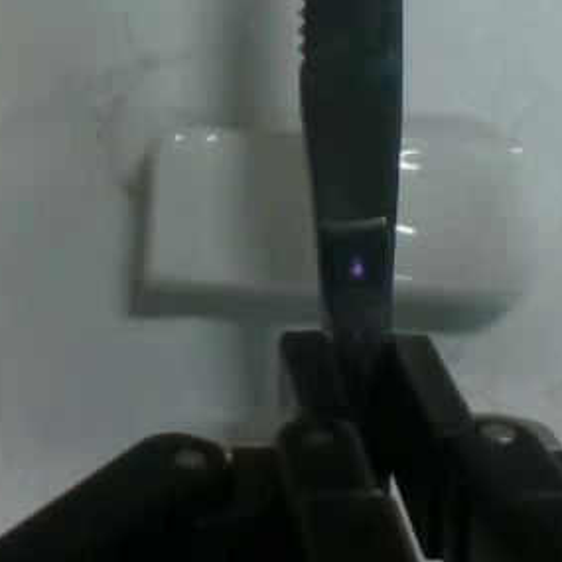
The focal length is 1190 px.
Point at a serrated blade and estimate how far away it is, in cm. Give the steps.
Position in the image: (350, 71)
Endpoints: (302, 27), (401, 27)
Apparent size = 401 - 302 = 99 px
Physical size ~ 1.4 cm
Distance = focal length * physical size / apparent size = 1190 * 1.4 / 99 = 16.8 cm
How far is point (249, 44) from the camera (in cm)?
25.6
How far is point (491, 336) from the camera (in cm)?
24.3
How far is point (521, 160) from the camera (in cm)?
23.5
